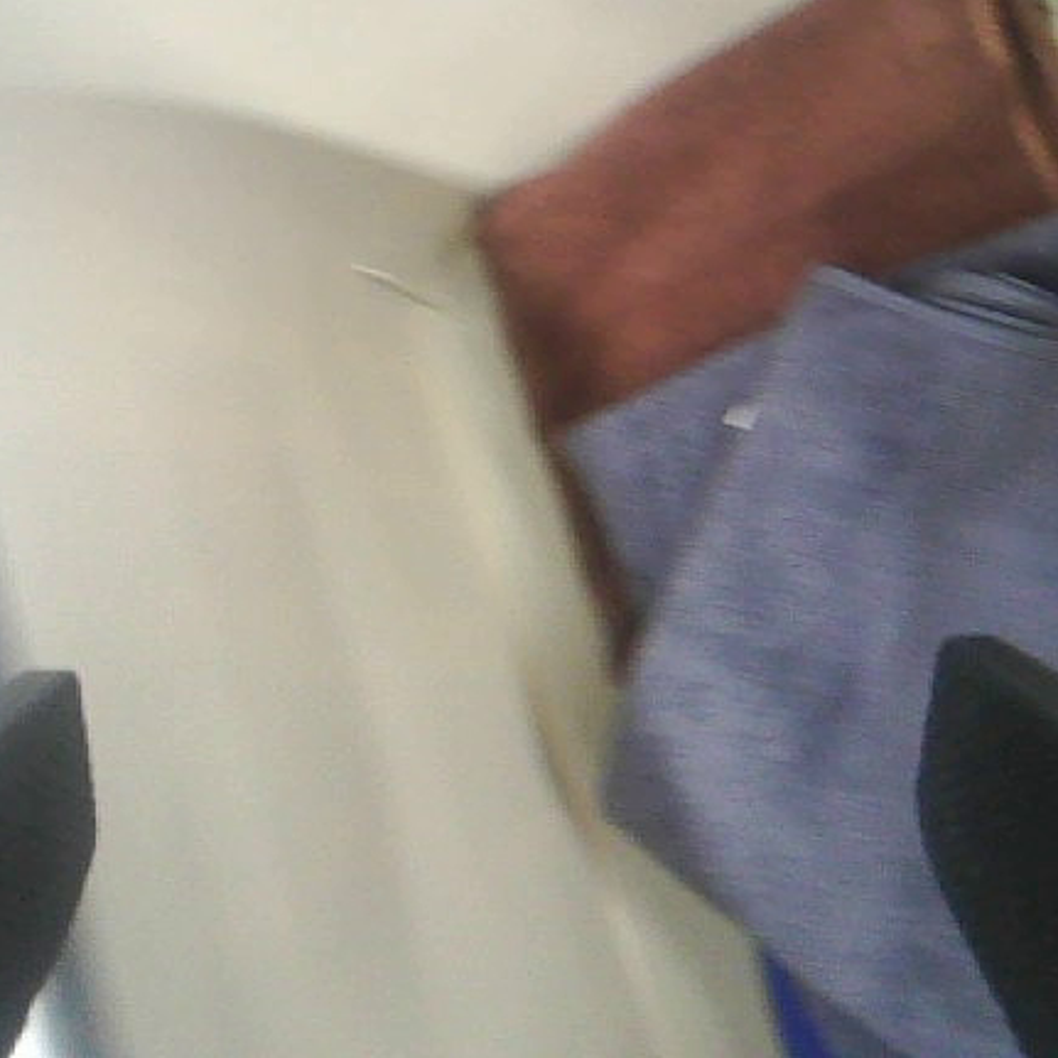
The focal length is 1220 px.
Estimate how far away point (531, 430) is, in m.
0.381
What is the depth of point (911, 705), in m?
0.278
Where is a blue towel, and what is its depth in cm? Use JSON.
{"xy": [929, 519], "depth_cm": 28.3}
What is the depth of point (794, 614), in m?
0.296
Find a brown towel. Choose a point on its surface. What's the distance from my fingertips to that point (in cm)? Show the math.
Where the fingertips would meet: at (491, 745), depth ~ 12.0 cm
Brown towel: at (781, 173), depth ~ 33.0 cm
Ahead = object depth - fingertip depth = 33.0 - 12.0 = 21.0 cm
Right of the fingertips ~ 7.8 cm
Down from the fingertips ~ -9.9 cm
Total distance = sqrt(ahead**2 + right**2 + down**2) = sqrt(21.0**2 + 7.8**2 + (-9.9)**2) = 24.5 cm
